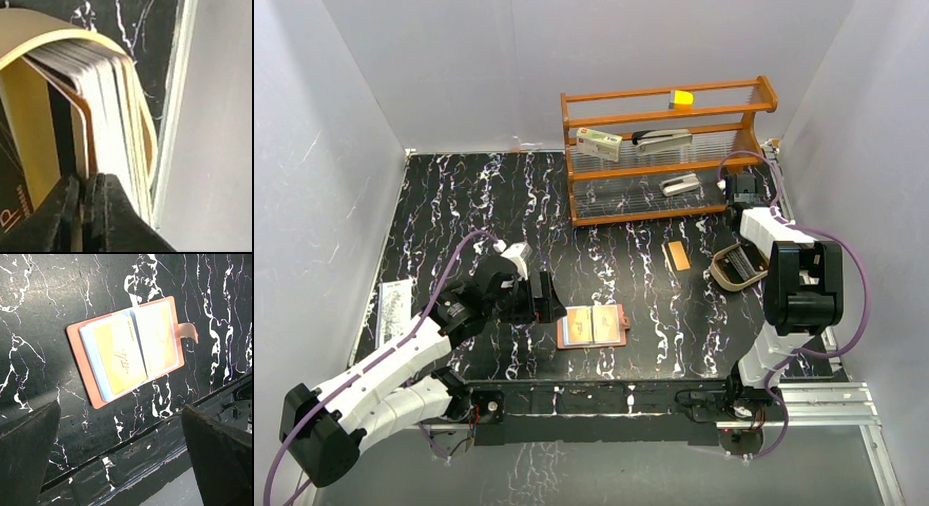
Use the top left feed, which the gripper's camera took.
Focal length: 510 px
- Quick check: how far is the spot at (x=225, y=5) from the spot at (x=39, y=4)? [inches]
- The actual distance between the spot at (x=225, y=5) and the spot at (x=39, y=4) is close to 4.9 inches.
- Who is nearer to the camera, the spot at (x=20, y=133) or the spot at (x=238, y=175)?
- When the spot at (x=20, y=133) and the spot at (x=238, y=175) are compared by distance to the camera, the closer is the spot at (x=20, y=133).
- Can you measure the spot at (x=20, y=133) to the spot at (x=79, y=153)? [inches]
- From the spot at (x=20, y=133) to the spot at (x=79, y=153) it is 1.8 inches.
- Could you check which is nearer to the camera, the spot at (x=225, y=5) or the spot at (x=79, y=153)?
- Between the spot at (x=225, y=5) and the spot at (x=79, y=153), the one that comes first in depth is the spot at (x=79, y=153).
